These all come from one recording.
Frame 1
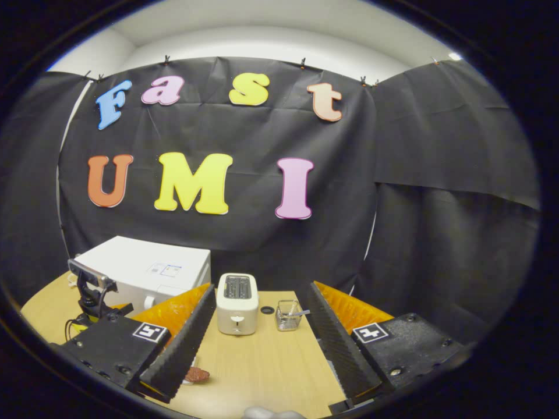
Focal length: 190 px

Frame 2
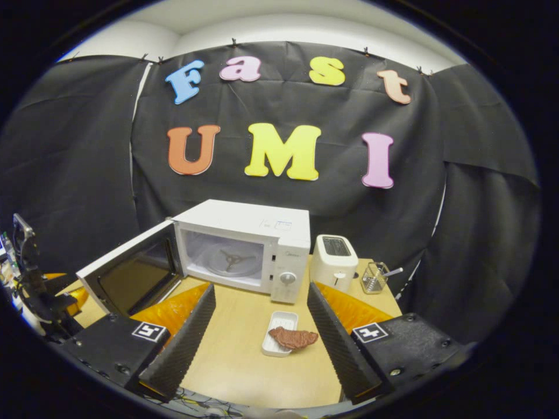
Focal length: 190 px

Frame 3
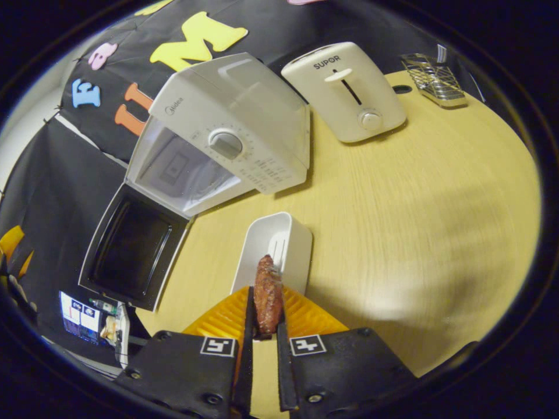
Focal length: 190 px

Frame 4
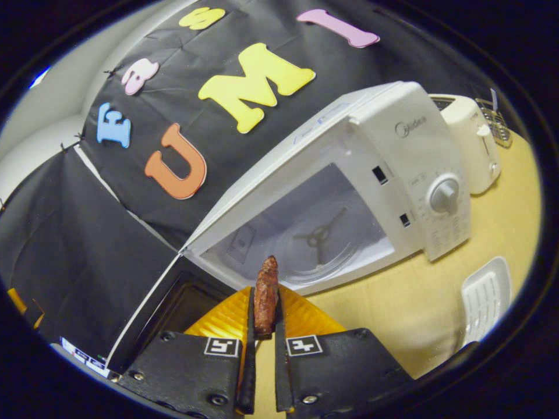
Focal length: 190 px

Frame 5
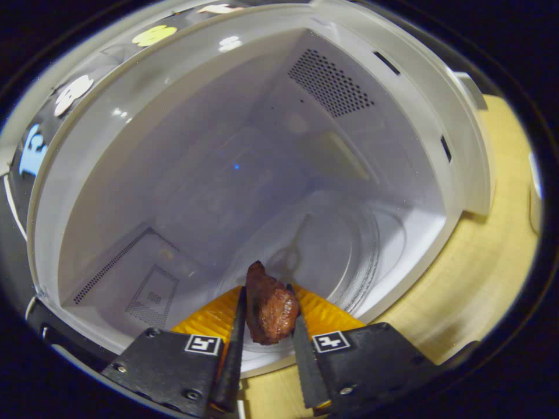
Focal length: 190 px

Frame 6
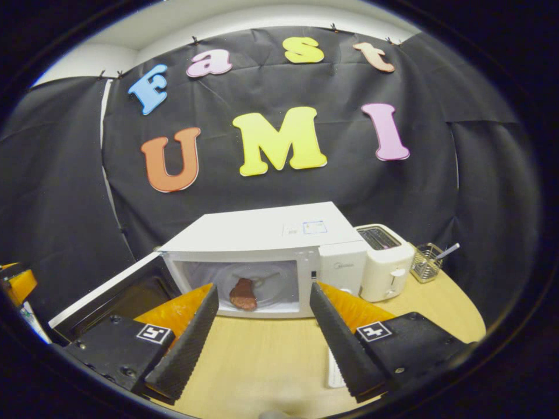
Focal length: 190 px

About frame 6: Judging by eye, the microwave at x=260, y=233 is 38.3 centimetres from the camera.
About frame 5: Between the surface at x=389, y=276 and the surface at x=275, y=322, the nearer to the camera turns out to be the surface at x=275, y=322.
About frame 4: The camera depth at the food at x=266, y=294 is 10.2 centimetres.
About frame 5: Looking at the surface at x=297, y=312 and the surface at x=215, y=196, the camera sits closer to the surface at x=297, y=312.
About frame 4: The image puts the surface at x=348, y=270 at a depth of 27.4 centimetres.
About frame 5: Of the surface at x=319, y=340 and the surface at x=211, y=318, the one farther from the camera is the surface at x=211, y=318.
